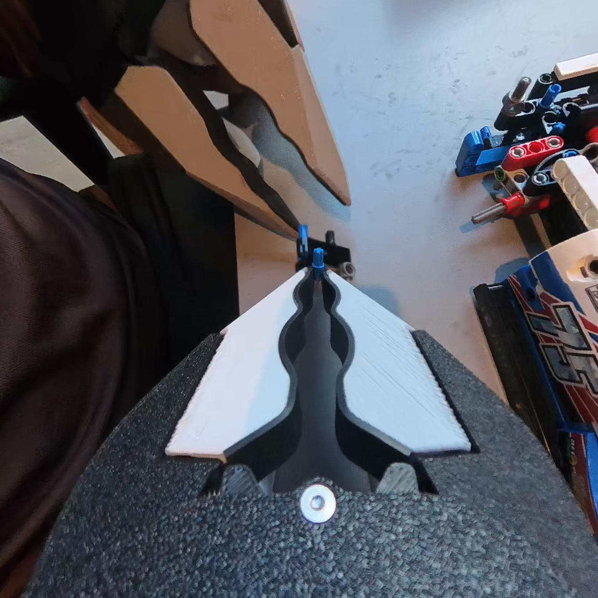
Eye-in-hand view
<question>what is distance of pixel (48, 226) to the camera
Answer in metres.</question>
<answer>0.219 meters</answer>
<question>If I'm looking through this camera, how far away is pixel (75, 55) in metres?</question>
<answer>0.137 meters</answer>
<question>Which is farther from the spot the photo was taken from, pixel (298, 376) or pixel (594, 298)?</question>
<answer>Pixel (298, 376)</answer>
